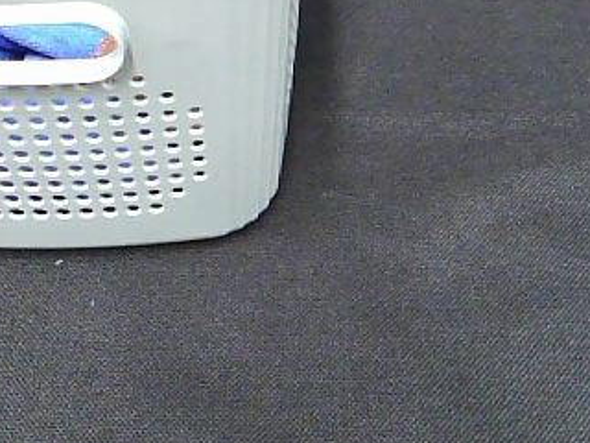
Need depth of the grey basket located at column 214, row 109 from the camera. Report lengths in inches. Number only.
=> 14.1
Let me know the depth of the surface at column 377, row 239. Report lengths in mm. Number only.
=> 440
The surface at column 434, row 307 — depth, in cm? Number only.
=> 41.9
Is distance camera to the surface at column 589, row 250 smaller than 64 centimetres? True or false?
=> true
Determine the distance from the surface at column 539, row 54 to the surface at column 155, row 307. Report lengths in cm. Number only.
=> 26.2
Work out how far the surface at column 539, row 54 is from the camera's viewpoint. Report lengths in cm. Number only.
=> 51.8
